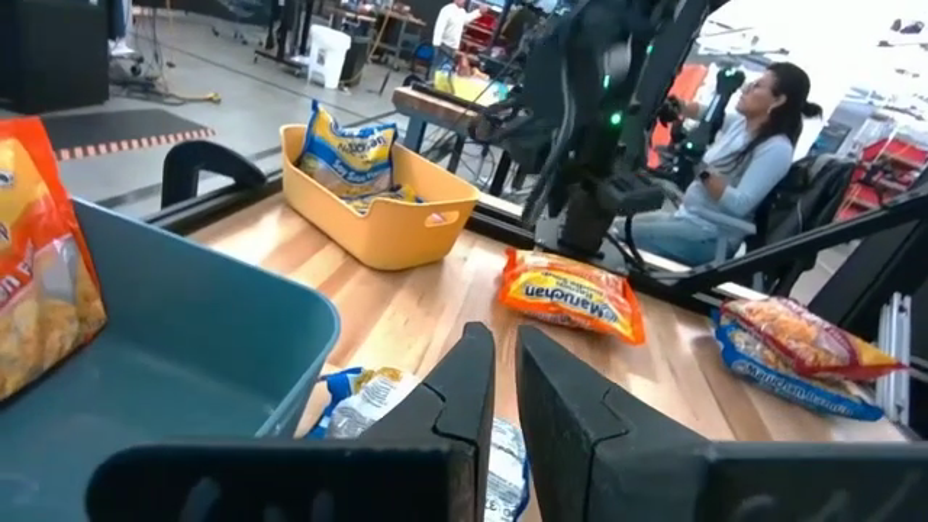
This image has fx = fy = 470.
If you average the pixel positions of the blue-and-yellow packet located at (345, 160) and the blue packet located at (830, 398), is the result to the left or right of the blue-and-yellow packet located at (345, 160)?
[A] left [B] right
Answer: B
Which way do you tap the blue-and-yellow packet located at (345, 160), right or left in this view, to open the gap between it and the blue packet located at (830, 398)?
[A] left [B] right
Answer: A
